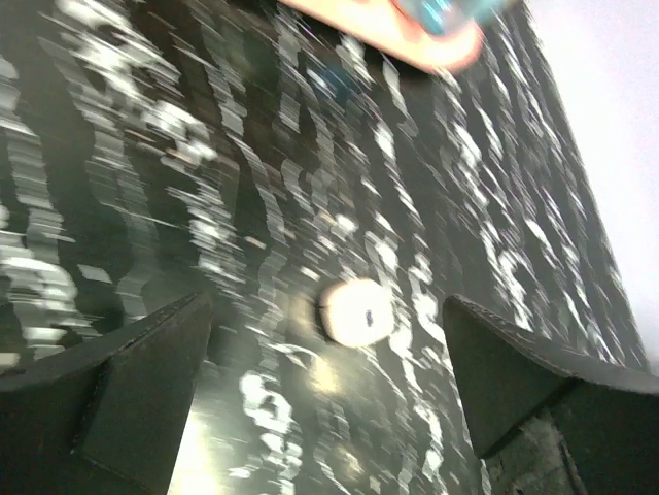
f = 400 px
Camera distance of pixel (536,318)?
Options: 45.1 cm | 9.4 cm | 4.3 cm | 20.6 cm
45.1 cm
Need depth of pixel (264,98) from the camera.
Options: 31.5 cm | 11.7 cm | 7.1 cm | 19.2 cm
31.5 cm
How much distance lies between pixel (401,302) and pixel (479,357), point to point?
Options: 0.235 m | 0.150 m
0.235 m
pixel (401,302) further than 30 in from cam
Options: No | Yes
No
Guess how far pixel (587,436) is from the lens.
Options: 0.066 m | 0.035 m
0.066 m
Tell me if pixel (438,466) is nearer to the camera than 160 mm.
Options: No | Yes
No
